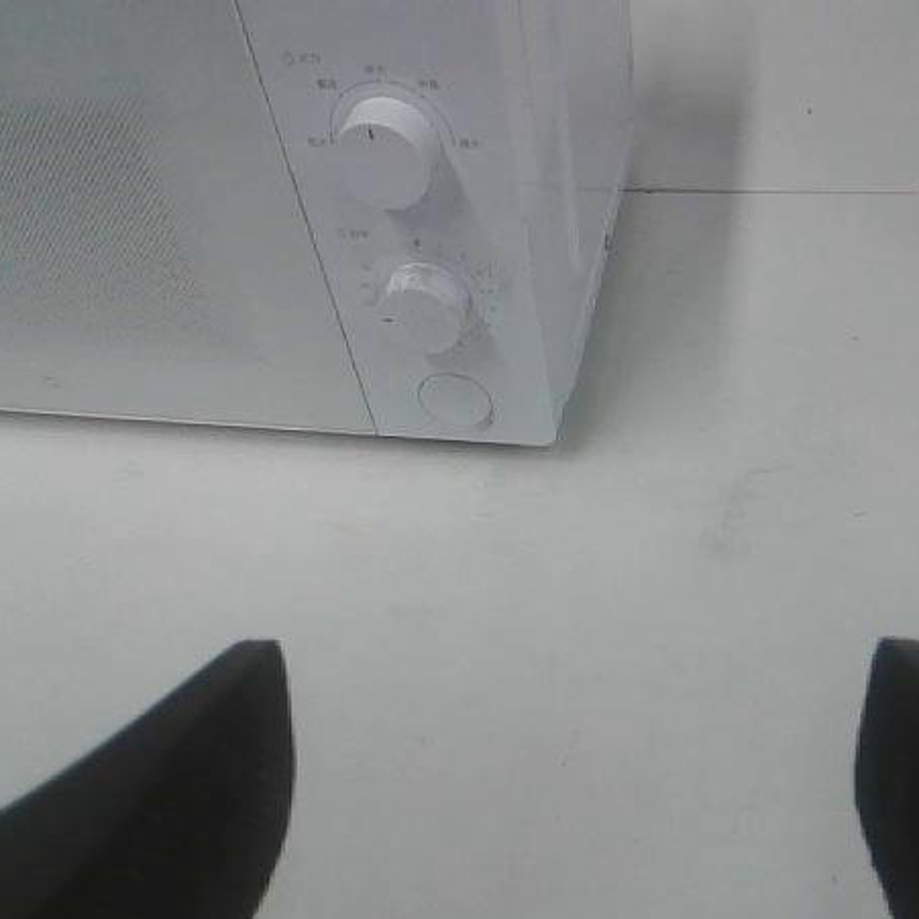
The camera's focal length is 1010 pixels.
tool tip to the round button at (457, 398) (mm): 372
